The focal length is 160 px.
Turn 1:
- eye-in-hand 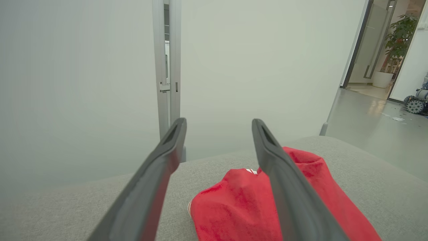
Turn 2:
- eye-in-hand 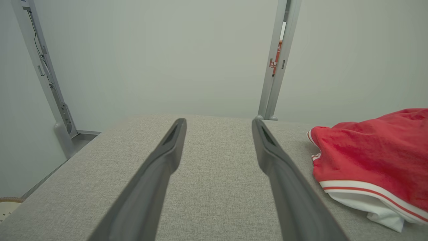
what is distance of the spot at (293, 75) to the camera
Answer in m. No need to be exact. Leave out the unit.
0.69
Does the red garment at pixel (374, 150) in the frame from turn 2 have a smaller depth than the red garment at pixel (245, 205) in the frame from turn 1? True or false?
false
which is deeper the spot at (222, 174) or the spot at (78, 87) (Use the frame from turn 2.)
spot at (78, 87)
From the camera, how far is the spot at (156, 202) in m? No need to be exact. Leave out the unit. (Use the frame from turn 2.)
0.07
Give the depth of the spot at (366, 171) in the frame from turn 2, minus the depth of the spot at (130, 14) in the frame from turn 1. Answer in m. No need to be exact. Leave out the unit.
-0.23
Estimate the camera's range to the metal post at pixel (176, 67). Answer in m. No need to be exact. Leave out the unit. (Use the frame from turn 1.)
0.56
